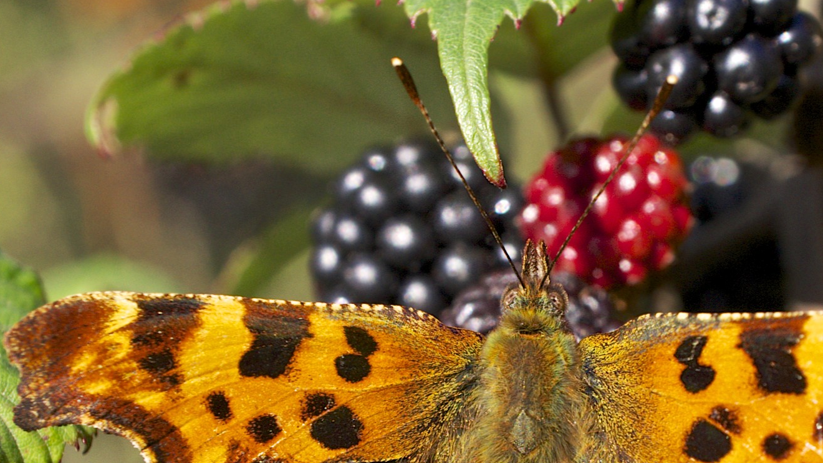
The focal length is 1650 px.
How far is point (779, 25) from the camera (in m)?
0.080
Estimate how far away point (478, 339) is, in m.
0.084
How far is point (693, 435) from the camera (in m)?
0.079
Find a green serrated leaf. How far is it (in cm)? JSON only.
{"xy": [270, 83], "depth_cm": 9.2}
